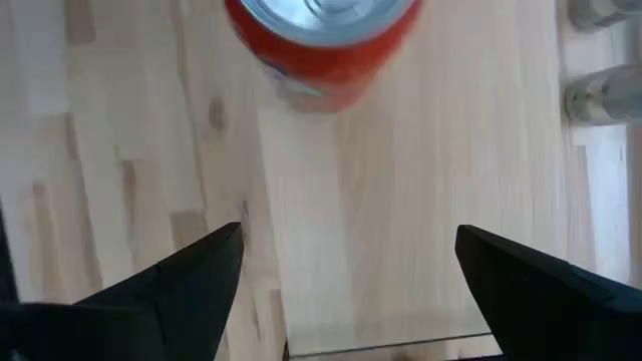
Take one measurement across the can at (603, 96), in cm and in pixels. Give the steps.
Real size ≈ 5.2 cm
Edge pixels: (602, 71), (605, 124)
Apparent size = √((605 - 602)² + (124 - 71)²) = 53 px
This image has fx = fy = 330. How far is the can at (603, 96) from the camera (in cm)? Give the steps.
Depth = focal length × real size / apparent size = 330 × 5.2 / 53 = 32.4 cm
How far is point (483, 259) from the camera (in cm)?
9.1
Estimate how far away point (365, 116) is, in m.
0.21
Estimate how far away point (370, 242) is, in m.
0.22
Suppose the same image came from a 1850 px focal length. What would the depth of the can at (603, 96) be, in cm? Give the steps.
Depth = focal length × real size / apparent size = 1850 × 5.2 / 53 = 181.5 cm
